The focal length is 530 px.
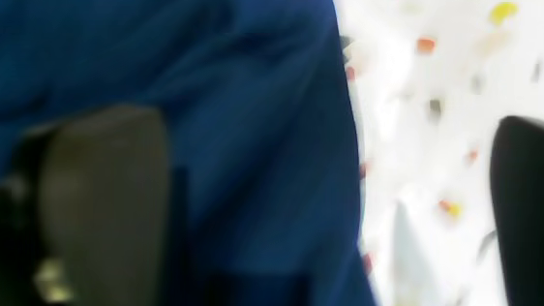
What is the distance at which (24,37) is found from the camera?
203 mm

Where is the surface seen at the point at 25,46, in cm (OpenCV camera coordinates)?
(-8.7, -3.7, 20.3)

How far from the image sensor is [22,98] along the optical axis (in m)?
0.20

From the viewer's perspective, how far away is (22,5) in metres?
0.20

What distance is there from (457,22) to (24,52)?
163 mm

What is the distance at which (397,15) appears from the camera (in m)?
0.21

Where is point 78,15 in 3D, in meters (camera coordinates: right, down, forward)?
(-0.068, -0.049, 0.203)

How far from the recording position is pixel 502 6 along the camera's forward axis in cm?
21.0

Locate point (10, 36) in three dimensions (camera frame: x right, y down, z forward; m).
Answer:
(-0.092, -0.041, 0.203)

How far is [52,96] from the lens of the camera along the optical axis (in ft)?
0.67

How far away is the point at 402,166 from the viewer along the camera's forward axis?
0.663 ft

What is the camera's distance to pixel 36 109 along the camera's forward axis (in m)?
0.20

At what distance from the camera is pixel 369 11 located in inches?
8.23
